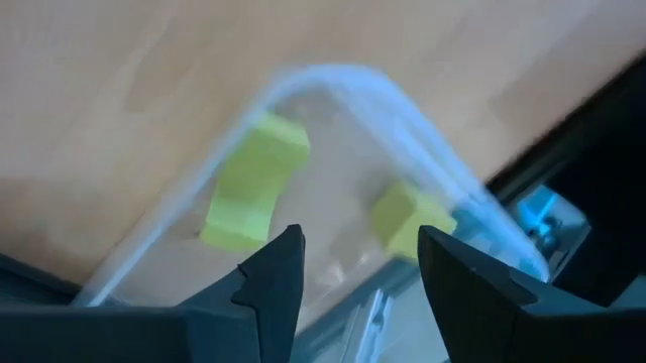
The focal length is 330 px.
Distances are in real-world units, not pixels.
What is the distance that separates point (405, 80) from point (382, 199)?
75 mm

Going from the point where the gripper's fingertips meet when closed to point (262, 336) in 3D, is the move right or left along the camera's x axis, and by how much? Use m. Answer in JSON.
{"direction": "left", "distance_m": 0.022}

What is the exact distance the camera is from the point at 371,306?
246 mm

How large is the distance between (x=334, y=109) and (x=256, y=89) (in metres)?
0.04

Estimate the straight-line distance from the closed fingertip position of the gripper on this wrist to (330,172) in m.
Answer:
0.09

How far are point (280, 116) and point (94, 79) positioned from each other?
0.08 meters

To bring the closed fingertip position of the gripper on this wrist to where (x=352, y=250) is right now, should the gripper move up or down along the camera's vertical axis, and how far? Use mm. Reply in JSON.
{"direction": "down", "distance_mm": 26}

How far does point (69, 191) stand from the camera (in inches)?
6.19

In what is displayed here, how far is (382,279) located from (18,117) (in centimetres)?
22.8

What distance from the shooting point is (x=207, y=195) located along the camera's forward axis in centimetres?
17.8

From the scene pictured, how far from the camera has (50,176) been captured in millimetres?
152

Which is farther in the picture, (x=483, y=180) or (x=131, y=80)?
(x=483, y=180)

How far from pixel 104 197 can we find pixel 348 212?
0.13 meters

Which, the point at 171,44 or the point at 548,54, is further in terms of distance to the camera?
the point at 548,54

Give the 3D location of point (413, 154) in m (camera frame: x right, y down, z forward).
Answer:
(0.053, -0.018, 0.200)

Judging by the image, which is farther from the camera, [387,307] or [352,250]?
[387,307]

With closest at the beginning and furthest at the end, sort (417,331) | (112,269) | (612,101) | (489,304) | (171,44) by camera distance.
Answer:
(489,304)
(171,44)
(112,269)
(612,101)
(417,331)

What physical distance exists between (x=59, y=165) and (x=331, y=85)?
0.13m

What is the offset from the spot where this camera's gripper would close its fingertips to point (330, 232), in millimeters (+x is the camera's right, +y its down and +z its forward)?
(-7, 12, 102)

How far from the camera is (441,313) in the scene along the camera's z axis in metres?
0.08

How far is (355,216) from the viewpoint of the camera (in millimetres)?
211

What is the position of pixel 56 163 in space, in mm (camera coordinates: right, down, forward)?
(-125, -10, 150)

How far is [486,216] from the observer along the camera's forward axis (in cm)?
24.3

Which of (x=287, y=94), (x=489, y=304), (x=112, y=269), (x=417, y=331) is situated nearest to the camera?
(x=489, y=304)

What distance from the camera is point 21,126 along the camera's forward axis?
0.456 feet

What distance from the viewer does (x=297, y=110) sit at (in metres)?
0.17

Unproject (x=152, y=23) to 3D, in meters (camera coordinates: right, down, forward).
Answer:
(-0.071, -0.066, 0.133)
